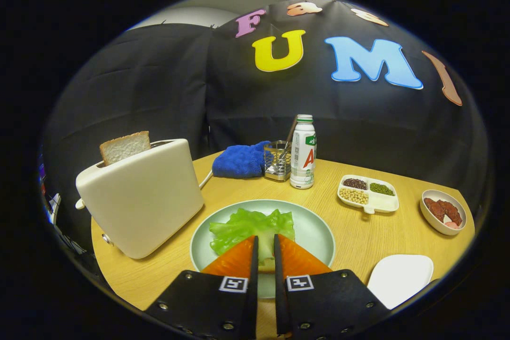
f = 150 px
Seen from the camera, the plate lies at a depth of 241 mm.
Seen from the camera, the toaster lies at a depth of 165 mm.
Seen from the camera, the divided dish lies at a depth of 279 mm.
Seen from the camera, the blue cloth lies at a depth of 448 mm.
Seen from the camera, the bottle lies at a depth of 343 mm.
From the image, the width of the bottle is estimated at 58 mm.
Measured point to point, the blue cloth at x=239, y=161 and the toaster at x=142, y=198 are 310 mm apart.
